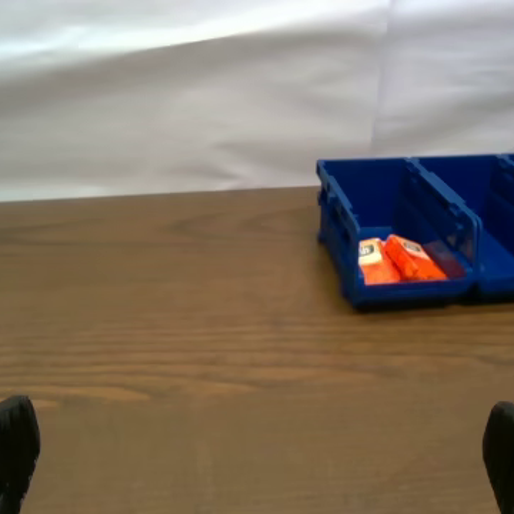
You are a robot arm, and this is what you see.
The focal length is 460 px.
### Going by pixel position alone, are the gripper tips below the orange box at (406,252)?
Yep.

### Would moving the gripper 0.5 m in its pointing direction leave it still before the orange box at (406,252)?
Nope

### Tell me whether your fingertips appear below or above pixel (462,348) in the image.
In the image, the fingertips are below pixel (462,348).

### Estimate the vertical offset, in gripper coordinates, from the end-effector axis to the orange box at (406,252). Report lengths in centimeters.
The gripper should go 9.7 cm down.

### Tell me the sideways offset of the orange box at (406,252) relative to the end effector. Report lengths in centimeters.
Estimate: 11.3 cm right.

